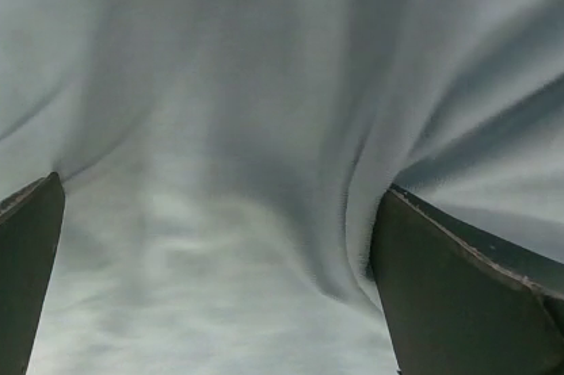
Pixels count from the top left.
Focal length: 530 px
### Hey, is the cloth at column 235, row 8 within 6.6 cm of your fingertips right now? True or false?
True.

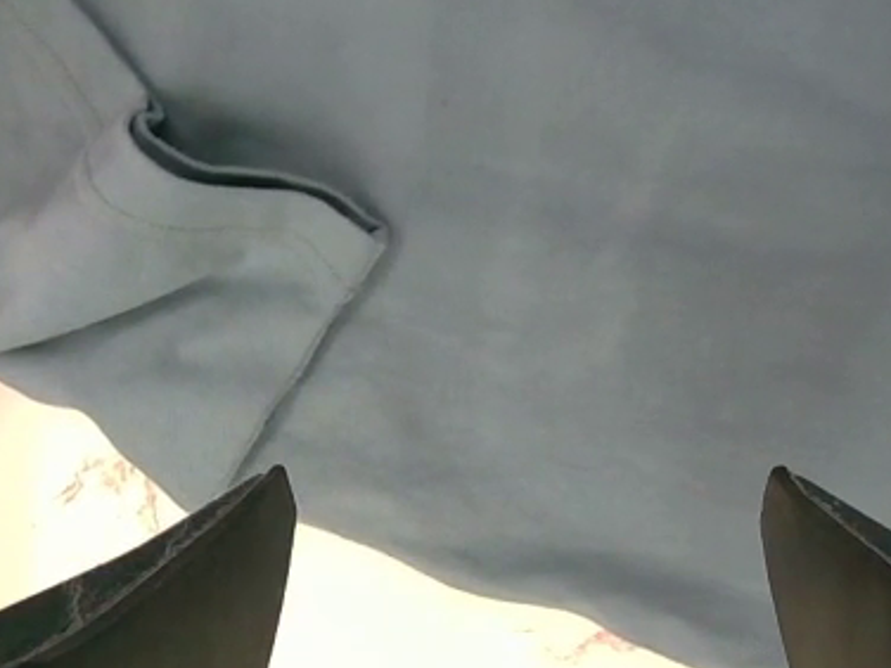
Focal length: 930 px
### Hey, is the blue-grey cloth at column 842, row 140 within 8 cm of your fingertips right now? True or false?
False.

